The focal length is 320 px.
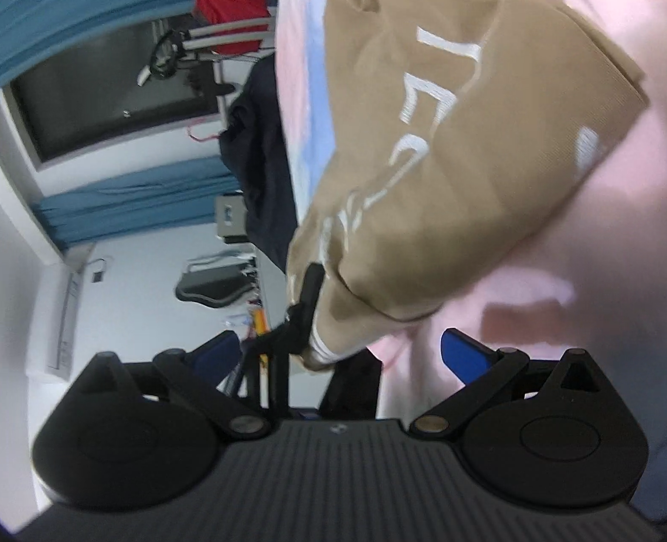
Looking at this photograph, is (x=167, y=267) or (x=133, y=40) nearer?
(x=133, y=40)

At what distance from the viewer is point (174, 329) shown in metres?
1.71

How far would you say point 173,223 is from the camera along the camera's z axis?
2094 millimetres

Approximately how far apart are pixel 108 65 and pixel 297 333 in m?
2.09

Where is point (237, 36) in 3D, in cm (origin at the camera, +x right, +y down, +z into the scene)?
(-36.4, -85.9, 88.8)

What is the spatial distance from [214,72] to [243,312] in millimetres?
1416

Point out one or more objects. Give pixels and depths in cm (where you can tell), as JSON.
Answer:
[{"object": "tan shirt", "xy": [441, 157]}, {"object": "office chair", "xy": [212, 284], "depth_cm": 188.9}, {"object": "dark screen", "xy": [114, 102], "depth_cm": 143.1}]

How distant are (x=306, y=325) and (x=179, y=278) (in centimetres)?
201.2

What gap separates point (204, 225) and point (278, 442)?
244.7 cm

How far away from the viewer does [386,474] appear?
47 mm

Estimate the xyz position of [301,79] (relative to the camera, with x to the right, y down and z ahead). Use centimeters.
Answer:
(-4.6, -26.6, 38.1)

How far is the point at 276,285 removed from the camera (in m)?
1.47

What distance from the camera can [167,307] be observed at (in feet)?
5.90

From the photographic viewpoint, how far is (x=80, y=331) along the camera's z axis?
157.5 cm

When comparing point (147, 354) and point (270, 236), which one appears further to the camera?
point (147, 354)

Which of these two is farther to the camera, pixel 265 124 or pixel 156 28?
pixel 156 28

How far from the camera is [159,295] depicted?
184.6 cm

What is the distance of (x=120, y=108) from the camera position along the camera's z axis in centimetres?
149.0
